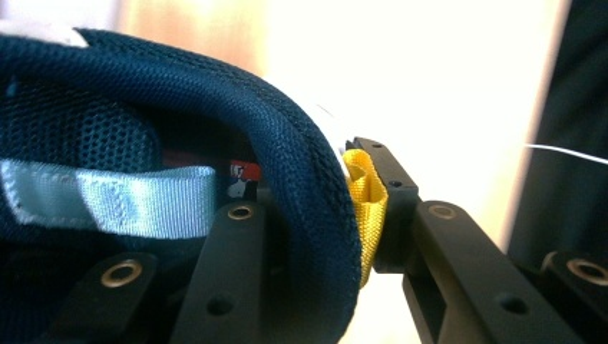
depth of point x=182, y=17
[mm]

172 millimetres

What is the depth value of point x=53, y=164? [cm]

7.4 centimetres

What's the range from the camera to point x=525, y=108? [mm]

187 millimetres

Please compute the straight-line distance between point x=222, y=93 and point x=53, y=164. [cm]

4.4 centimetres

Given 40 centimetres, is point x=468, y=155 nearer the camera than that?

yes

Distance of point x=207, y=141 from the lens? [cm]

8.9 centimetres

